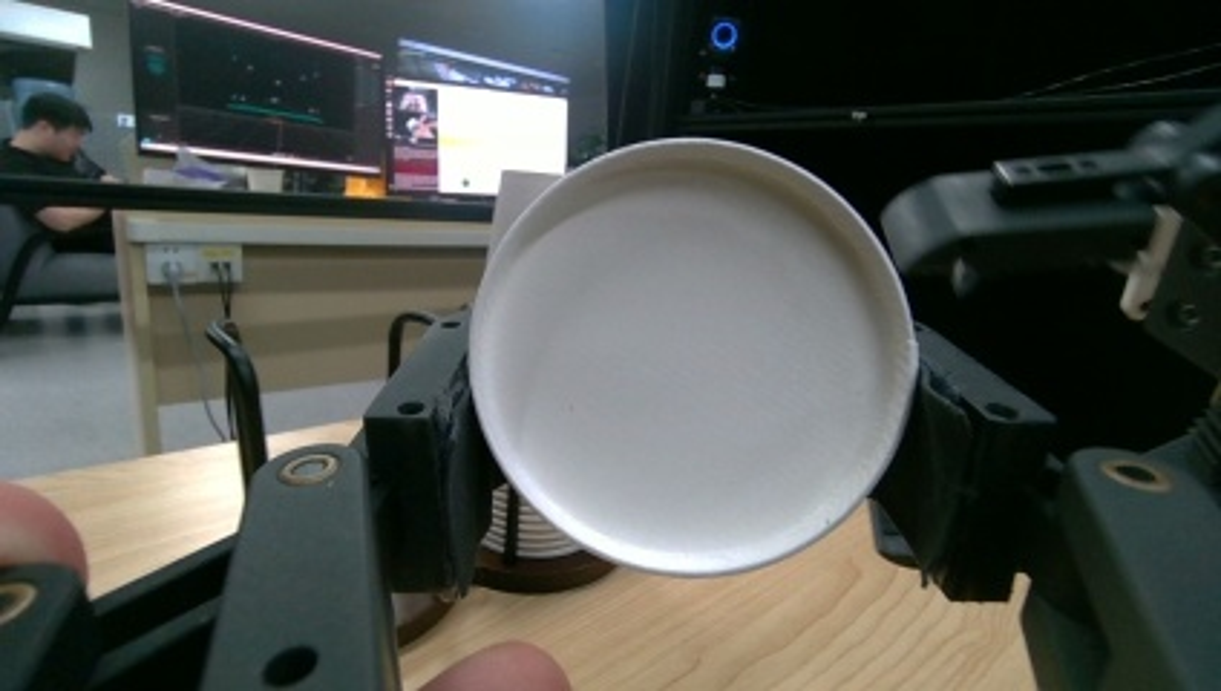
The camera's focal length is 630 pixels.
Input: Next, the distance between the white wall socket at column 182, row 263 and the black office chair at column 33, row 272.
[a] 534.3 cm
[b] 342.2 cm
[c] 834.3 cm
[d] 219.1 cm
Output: d
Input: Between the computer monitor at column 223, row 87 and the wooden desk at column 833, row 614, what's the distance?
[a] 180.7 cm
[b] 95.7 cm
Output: a
